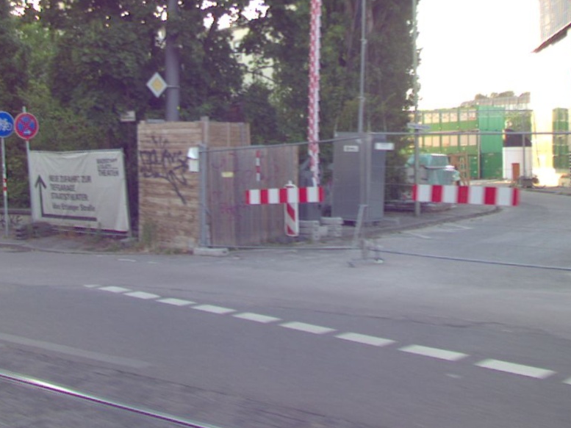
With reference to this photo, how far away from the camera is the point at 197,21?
16627 millimetres

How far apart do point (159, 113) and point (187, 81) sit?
1.14 m

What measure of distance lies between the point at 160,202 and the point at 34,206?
4.09 metres

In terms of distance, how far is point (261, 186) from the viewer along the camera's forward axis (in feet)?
49.6

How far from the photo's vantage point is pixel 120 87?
665 inches

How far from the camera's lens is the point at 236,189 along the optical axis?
47.6ft

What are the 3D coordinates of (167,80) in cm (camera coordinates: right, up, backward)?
(-274, 300, -1661)

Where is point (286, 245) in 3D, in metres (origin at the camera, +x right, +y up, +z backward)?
(0.01, -0.62, -15.15)

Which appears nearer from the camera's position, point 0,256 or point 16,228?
point 0,256

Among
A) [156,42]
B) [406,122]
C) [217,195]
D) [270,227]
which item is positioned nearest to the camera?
[217,195]

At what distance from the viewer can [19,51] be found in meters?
20.7

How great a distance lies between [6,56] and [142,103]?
644 cm

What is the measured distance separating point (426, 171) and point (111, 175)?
11412 millimetres

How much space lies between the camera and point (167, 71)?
1669cm

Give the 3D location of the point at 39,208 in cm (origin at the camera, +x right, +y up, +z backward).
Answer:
(-588, 10, -1704)

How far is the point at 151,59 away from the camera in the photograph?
18.5m

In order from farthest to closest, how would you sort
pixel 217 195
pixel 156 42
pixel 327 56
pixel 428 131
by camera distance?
pixel 428 131 > pixel 156 42 > pixel 327 56 > pixel 217 195

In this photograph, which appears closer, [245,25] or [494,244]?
[494,244]

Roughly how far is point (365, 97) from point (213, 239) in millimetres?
9047

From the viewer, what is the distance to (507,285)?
1022cm

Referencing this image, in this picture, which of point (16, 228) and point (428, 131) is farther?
point (428, 131)

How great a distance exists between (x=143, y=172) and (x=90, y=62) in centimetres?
292

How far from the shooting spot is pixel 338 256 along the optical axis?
1366 centimetres
